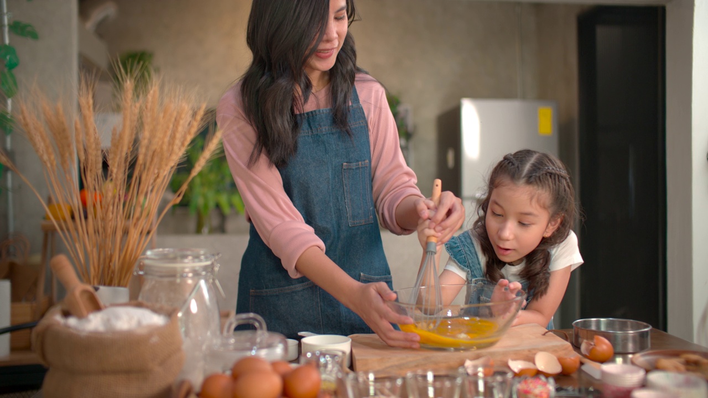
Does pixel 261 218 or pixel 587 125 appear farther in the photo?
pixel 587 125

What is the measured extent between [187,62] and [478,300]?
175 inches

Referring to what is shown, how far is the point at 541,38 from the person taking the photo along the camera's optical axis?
16.5 feet

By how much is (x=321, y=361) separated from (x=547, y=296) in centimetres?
73

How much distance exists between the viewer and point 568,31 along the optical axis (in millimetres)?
4371

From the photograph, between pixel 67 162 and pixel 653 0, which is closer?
pixel 67 162

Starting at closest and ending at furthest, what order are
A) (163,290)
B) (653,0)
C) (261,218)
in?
(163,290) < (261,218) < (653,0)

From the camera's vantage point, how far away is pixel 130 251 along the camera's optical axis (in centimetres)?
100

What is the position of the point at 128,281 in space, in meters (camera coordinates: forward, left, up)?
(1.03, 0.40, -0.15)

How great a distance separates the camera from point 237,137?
4.29ft

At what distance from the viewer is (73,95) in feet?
8.01

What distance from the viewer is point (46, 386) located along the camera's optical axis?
701mm

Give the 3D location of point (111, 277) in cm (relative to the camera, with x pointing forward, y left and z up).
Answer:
(101, 43, -14)

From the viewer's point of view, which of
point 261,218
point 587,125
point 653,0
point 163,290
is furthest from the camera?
point 587,125

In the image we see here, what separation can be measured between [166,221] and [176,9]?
185cm

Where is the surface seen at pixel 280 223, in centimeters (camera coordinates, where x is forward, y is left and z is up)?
(122, 16, -5)

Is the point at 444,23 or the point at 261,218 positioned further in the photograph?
the point at 444,23

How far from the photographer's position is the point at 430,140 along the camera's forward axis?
17.4ft

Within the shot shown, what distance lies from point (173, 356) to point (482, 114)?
387cm

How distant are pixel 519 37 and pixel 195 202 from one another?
323cm

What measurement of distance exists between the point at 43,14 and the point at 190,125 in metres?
2.61

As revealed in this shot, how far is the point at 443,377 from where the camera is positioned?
2.58 ft

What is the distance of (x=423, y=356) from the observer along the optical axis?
3.13 ft
